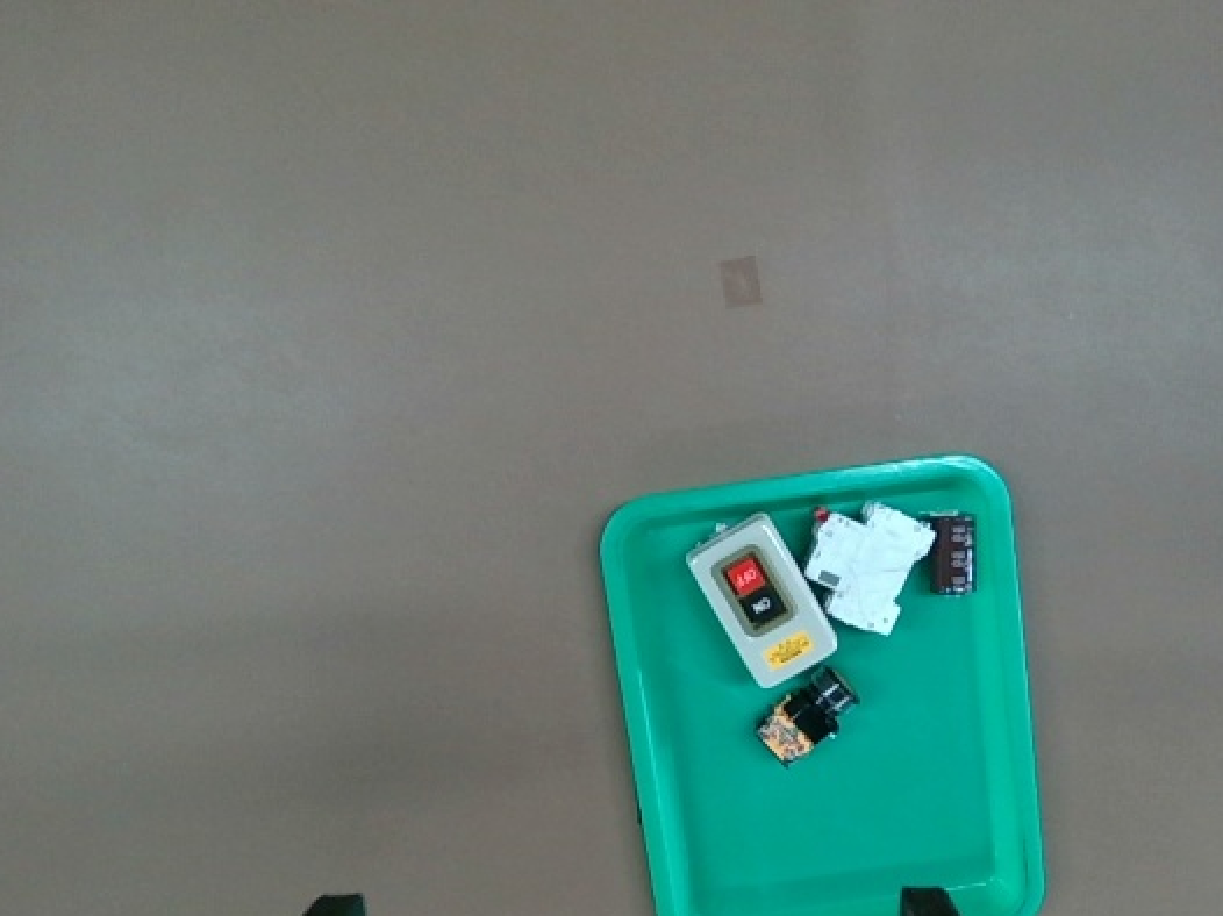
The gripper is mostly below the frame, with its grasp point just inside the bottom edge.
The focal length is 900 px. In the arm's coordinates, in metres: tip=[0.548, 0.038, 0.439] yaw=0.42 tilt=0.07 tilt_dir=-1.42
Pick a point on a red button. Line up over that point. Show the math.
Red button: pixel (742, 575)
Spot straight below the gripper: (691, 568)
Offset right in the image ≈ 0.032 m
Offset up in the image ≈ -0.004 m
Image right, in the arm's axes = (cos(yaw), sin(yaw)) = (cos(0.42), sin(0.42)) = (0.913, 0.408)
Image up, in the arm's axes = (-sin(yaw), cos(yaw)) = (-0.408, 0.913)
Move = offset right · image right + offset up · image up = 0.032 · (0.913, 0.408) + (-0.004) · (-0.408, 0.913) = (0.031, 0.009) m
New position = tip + move = (0.548, 0.038) + (0.031, 0.009) = (0.579, 0.047) m
Length of the move = √(0.031² + 0.009²) = 0.032 m
Lined up already (within 0.02 m)? 0.032 ≥ 0.02, so no
